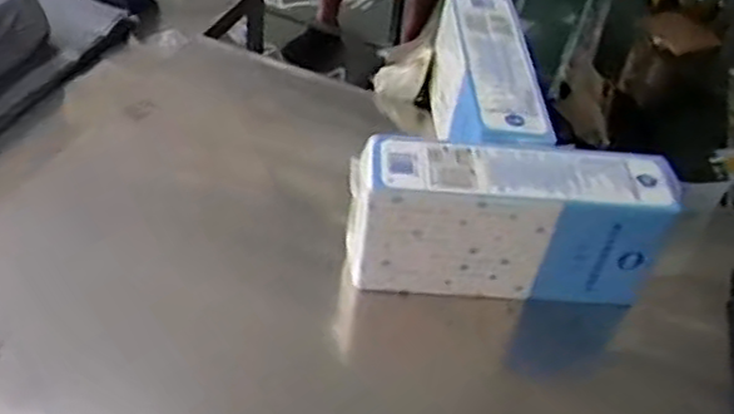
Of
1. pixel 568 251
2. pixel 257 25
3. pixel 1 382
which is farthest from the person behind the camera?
pixel 257 25

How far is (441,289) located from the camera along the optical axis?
88.6 cm

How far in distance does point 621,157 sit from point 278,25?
2180mm

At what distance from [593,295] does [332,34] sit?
2.012m

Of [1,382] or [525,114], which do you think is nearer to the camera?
[1,382]

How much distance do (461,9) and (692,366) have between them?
554mm

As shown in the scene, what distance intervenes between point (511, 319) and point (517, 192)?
0.625ft

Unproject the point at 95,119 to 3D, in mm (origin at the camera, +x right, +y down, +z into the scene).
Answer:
(-360, -116, 1036)

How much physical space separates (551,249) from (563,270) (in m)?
0.044

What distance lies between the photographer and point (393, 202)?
80.2 centimetres

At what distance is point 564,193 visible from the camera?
0.822 m

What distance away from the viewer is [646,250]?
0.888m

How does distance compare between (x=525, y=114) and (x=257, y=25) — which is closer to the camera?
(x=525, y=114)

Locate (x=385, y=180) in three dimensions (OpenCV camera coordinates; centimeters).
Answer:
(1.9, -2.8, 80.3)

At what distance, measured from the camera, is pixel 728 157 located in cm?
270.0

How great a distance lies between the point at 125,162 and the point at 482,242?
50.3cm

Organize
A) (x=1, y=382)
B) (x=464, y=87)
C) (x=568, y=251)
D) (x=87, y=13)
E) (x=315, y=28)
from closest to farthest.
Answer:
(x=1, y=382) < (x=568, y=251) < (x=464, y=87) < (x=87, y=13) < (x=315, y=28)

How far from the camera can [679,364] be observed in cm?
98.4

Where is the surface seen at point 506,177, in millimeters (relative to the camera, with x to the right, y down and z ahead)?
(147, -31, 821)

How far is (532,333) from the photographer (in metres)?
0.947

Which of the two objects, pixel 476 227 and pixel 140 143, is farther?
pixel 140 143

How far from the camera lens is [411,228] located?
81.5 centimetres

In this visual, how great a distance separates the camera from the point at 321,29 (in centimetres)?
278.4
